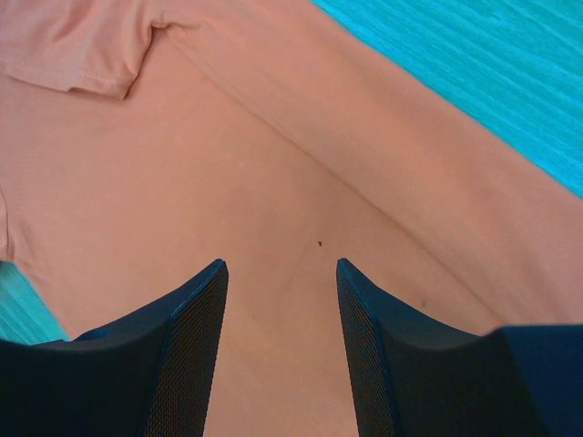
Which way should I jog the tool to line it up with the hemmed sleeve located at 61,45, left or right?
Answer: left
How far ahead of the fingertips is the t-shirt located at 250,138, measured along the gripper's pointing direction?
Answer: about 14.3 cm
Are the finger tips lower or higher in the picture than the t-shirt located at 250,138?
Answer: lower
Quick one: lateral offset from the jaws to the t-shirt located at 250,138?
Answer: 2.7 cm left
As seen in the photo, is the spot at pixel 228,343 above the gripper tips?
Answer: nope
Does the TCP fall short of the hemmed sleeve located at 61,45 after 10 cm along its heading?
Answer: yep
